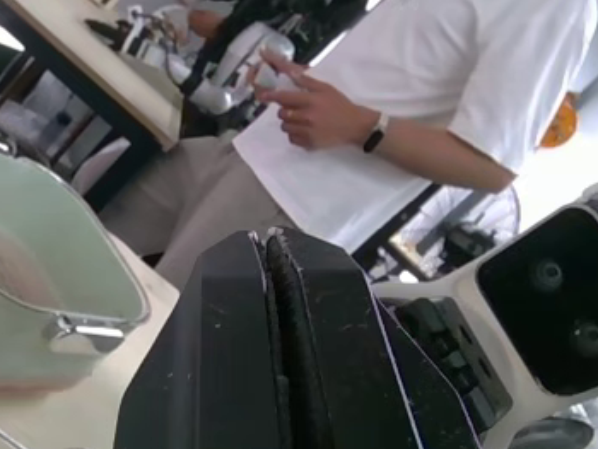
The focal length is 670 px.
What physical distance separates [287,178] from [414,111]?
0.21 m

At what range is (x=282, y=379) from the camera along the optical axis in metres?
0.07

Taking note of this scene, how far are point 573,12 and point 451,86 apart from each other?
0.19 meters

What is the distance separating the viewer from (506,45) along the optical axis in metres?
0.99

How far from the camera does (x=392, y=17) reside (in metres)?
1.05

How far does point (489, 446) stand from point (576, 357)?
34 millimetres

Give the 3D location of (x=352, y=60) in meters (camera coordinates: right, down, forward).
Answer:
(0.081, -0.256, 1.061)

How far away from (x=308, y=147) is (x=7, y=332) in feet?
2.24

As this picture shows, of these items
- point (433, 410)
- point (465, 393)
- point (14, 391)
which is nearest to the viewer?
point (433, 410)

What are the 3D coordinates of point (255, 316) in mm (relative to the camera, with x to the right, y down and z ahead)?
(-5, 10, 71)

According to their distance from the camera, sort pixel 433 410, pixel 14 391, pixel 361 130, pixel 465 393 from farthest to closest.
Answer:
1. pixel 361 130
2. pixel 14 391
3. pixel 465 393
4. pixel 433 410

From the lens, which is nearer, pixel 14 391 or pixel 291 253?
pixel 291 253

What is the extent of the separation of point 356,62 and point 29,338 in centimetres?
82.4

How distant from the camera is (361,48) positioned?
41.70 inches

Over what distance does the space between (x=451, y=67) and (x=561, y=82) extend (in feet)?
0.49

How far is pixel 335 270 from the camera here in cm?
7.8

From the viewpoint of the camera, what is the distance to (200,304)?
7.2 centimetres

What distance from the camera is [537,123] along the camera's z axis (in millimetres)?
1002

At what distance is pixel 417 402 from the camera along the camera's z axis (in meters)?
0.07

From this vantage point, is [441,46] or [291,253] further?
[441,46]

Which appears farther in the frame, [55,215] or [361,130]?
[361,130]

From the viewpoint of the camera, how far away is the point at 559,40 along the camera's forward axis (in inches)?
38.94

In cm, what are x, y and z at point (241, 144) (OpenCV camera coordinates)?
(-9.4, -13.0, 108.0)
